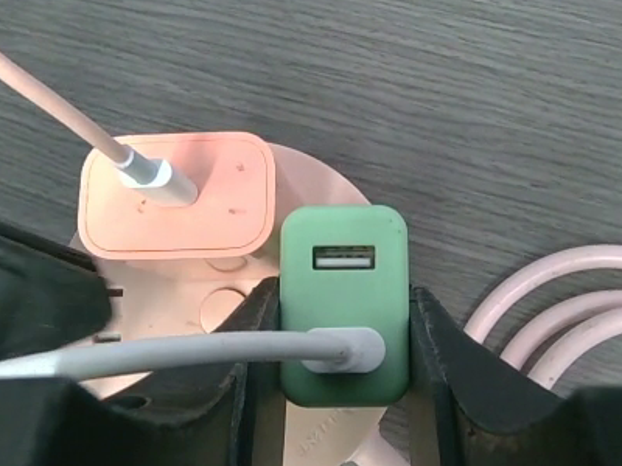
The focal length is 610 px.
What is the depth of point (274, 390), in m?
0.105
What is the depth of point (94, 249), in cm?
12.7
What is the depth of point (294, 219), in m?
0.122
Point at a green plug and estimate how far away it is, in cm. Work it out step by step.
Pixel: (344, 252)
Edges: (280, 306), (408, 306)
Span in the image = 408 − 280 = 128 px
Real span ≈ 2.5 cm
Distance = focal length × real span ÷ span in the image = 610 × 2.5 ÷ 128 = 11.9 cm
